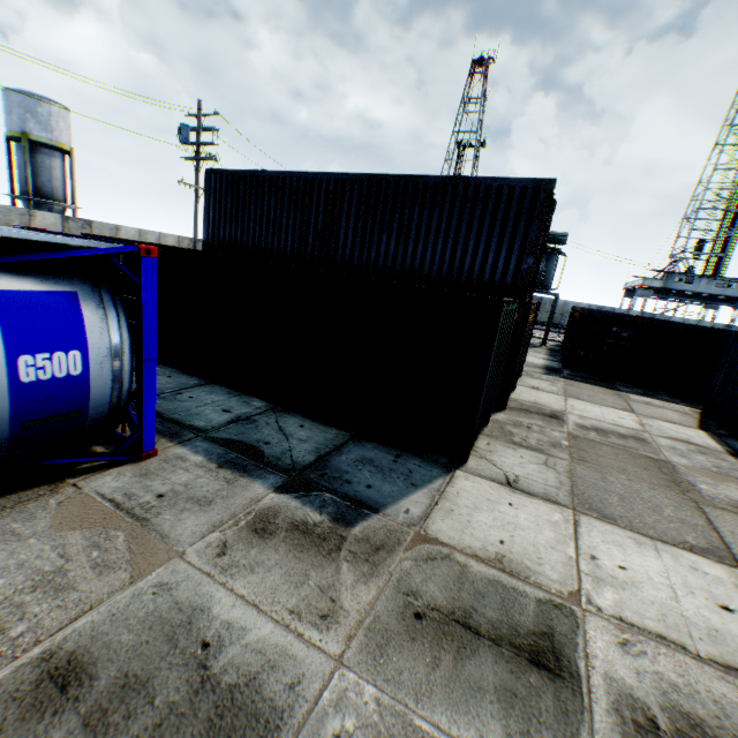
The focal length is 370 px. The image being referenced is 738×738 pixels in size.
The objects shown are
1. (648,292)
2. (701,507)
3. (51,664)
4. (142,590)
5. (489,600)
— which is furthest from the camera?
(648,292)

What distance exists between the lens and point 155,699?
2605mm

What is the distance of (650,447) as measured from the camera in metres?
9.07

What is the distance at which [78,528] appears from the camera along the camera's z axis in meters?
3.99

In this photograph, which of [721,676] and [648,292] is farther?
[648,292]

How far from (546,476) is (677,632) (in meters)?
3.04

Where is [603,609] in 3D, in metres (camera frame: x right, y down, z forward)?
(2.53, 2.59, 3.98)

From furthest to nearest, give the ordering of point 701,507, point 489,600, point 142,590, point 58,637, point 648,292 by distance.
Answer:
1. point 648,292
2. point 701,507
3. point 489,600
4. point 142,590
5. point 58,637

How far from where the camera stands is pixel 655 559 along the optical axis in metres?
4.92

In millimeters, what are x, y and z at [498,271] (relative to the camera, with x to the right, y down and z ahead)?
(3510, -2636, 9984)

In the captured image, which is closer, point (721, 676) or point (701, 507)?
point (721, 676)

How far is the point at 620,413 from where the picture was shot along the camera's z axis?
11.8 m

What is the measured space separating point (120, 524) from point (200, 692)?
222 cm

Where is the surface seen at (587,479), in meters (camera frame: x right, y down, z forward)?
(4.10, 2.07, 6.93)

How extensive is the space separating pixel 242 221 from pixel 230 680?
13867 millimetres

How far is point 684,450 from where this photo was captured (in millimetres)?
9273

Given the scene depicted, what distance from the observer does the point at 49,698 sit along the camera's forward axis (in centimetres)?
252

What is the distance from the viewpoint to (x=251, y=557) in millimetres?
3955

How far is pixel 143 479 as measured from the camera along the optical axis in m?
4.97

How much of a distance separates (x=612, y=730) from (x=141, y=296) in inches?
253

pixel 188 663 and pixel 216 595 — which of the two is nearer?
pixel 188 663

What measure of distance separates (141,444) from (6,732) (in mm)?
3394

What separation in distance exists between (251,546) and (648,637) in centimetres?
421
